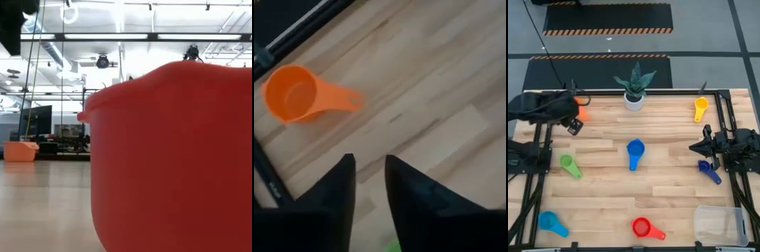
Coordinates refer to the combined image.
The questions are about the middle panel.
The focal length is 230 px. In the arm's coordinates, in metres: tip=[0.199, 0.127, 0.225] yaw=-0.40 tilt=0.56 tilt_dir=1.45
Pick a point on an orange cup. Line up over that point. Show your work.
Orange cup: at (303, 94)
Where the gripper would land: (387, 169)
Gap right in the image ≈ -0.135 m
Gap up in the image ≈ 0.123 m
Image right, in the arm's axes = (cos(yaw), sin(yaw)) = (cos(-0.40), sin(-0.40)) = (0.921, -0.389)
Image up, in the arm's axes = (-sin(yaw), cos(yaw)) = (0.389, 0.921)
Move = gap right × image right + gap up × image up = -0.135 × (0.921, -0.389) + 0.123 × (0.389, 0.921) = (-0.076, 0.166) m
Goal = tip + move = (0.199, 0.127) + (-0.076, 0.166) = (0.123, 0.293) m
Distance to move = √((-0.076)² + 0.166²) = 0.183 m
Lined up to begin with (within 0.02 m)? 0.183 ≥ 0.02, so no
